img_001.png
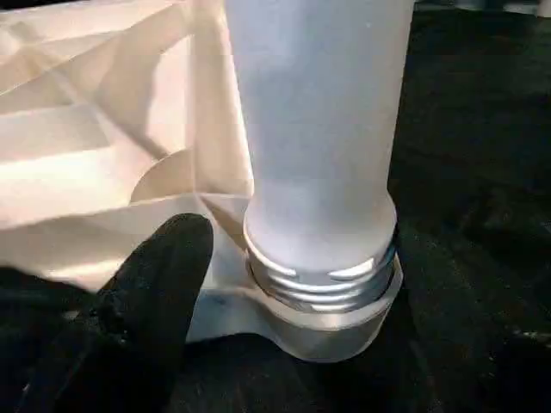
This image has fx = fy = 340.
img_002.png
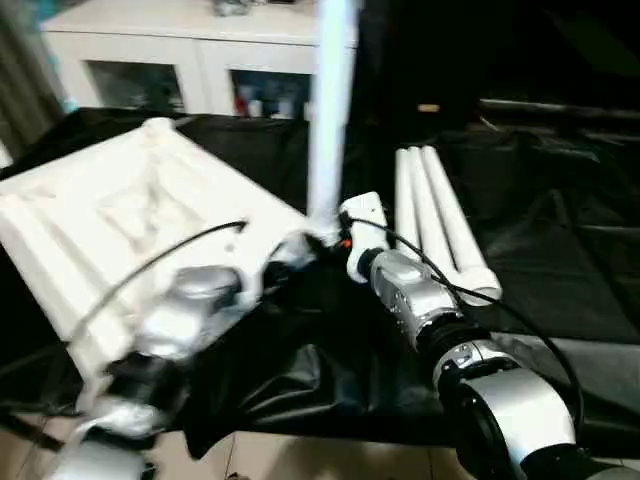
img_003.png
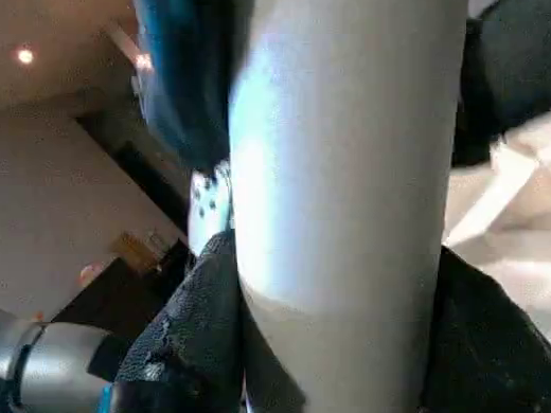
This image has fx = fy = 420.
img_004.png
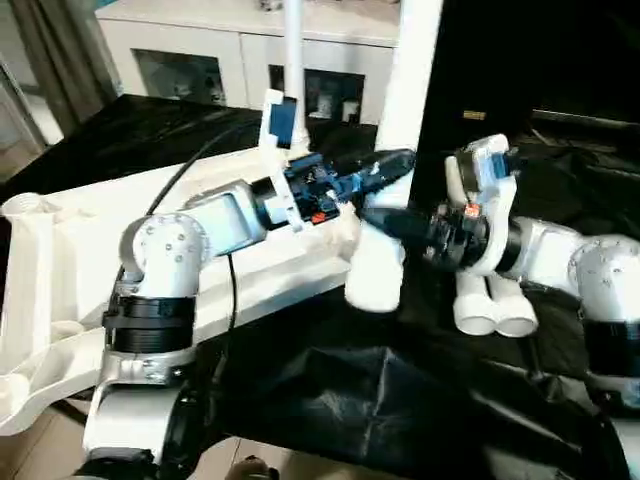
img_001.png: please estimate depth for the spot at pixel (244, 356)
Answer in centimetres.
13.7
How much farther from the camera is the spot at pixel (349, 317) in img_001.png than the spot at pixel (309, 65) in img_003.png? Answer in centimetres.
3.8
